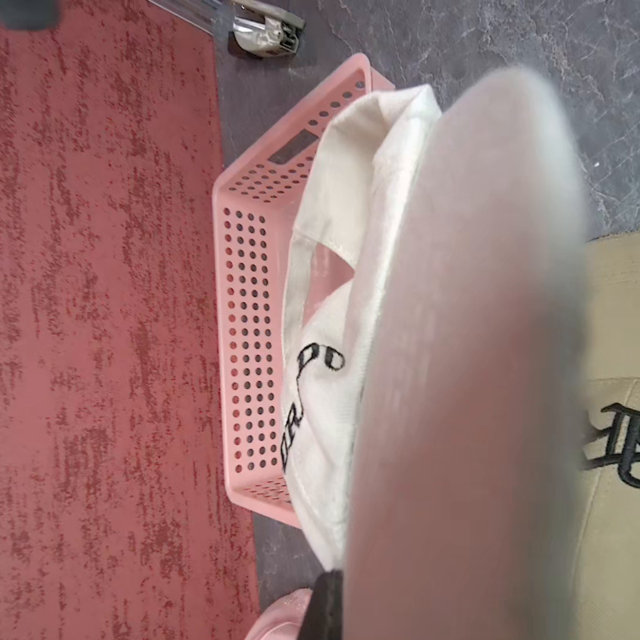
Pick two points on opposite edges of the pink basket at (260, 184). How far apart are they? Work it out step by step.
Real span ~ 38.2 cm
Edges: (227, 491), (314, 90)
Apparent span = sqrt((314 - 227)**2 + (491 - 90)**2) = 410 px
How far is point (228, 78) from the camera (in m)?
0.618
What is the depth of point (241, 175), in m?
0.438
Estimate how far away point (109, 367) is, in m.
0.515
